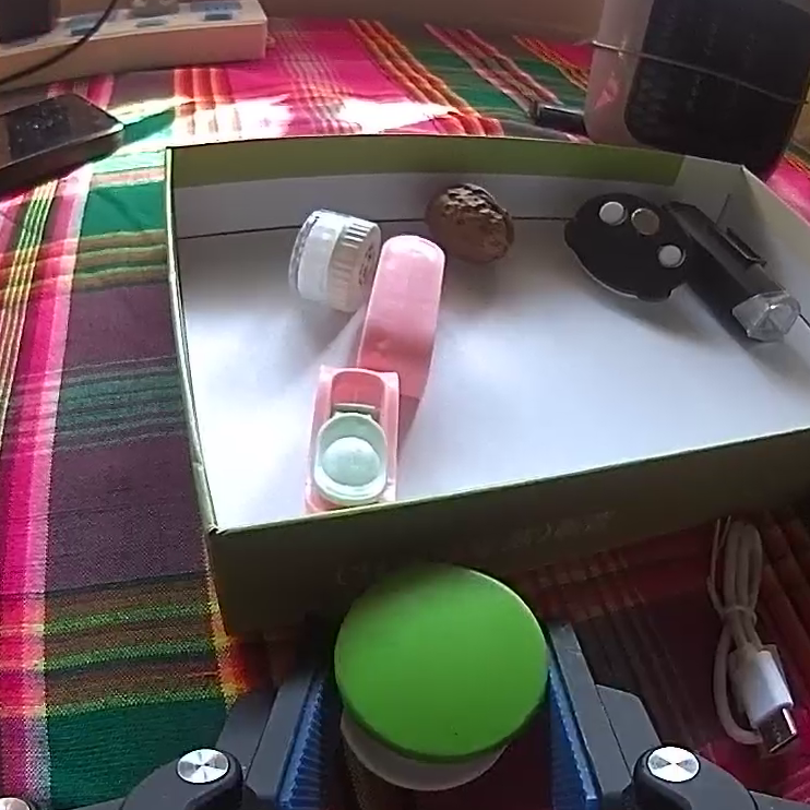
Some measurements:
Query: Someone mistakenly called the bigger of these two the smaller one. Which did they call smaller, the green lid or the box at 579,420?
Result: The box.
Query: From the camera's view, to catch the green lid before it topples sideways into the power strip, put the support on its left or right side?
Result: Left.
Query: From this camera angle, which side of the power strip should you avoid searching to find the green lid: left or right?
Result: Left.
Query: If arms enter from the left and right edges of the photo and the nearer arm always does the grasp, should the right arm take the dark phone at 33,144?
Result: No.
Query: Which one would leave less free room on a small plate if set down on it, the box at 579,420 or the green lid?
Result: The box.
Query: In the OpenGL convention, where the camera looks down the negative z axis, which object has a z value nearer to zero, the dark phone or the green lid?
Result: The green lid.
